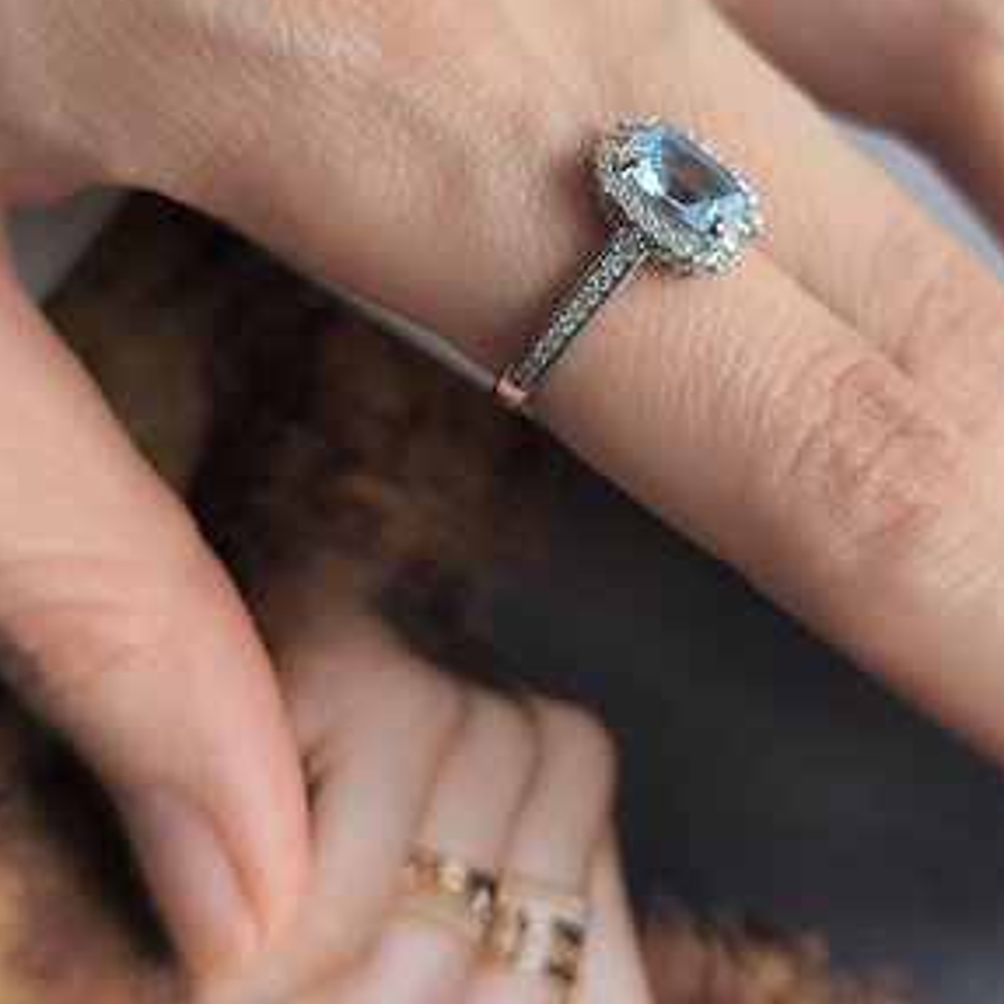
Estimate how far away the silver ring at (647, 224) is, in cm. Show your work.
Edges: (494, 386), (760, 204)
Physical size ≈ 2.2 cm
Apparent size = √((760 - 494)² + (386 - 204)²) = 322 px
Focal length ≈ 1810 px
Depth = focal length × physical size / apparent size = 1810 × 2.2 / 322 = 12.4 cm
